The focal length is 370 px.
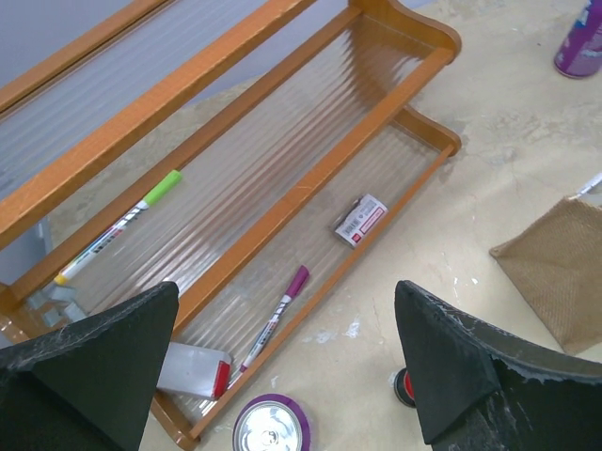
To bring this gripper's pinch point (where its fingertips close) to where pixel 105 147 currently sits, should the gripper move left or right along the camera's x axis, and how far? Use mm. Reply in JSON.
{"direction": "left", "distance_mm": 103}

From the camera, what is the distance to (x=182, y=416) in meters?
0.394

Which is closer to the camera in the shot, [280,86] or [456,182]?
[280,86]

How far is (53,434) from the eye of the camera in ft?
0.244

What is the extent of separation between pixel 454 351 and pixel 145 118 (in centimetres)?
19.8

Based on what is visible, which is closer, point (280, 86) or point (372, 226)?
point (280, 86)

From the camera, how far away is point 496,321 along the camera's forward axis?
415 millimetres

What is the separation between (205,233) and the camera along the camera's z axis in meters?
0.351

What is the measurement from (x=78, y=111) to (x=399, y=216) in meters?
0.373

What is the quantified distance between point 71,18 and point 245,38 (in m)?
0.368

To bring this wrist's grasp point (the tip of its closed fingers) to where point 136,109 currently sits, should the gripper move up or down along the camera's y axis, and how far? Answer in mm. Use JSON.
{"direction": "up", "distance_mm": 95}

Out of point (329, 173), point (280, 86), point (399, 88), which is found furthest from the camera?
point (280, 86)

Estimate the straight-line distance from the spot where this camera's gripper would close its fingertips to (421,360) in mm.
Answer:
58

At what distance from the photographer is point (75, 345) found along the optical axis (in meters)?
0.083

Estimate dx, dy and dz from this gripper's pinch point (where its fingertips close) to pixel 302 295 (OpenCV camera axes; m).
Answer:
(0.004, 0.057, 0.301)

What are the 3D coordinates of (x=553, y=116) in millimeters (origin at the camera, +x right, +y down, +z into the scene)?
(364, -166, 532)

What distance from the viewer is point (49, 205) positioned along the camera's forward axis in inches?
7.60

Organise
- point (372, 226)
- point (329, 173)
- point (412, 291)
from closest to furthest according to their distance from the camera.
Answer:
point (412, 291) < point (329, 173) < point (372, 226)

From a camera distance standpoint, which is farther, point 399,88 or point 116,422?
point 399,88

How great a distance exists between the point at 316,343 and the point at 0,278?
1.035ft

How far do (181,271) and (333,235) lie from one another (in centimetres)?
21.2

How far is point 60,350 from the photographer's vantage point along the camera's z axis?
0.079 meters

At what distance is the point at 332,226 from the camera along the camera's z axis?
470 mm

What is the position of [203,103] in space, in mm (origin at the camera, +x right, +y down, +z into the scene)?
(-173, -211, 617)

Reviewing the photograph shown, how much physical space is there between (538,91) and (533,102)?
2.5 centimetres

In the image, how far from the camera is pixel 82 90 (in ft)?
0.810

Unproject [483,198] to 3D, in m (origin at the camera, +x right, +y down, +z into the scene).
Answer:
(0.237, -0.040, 0.485)
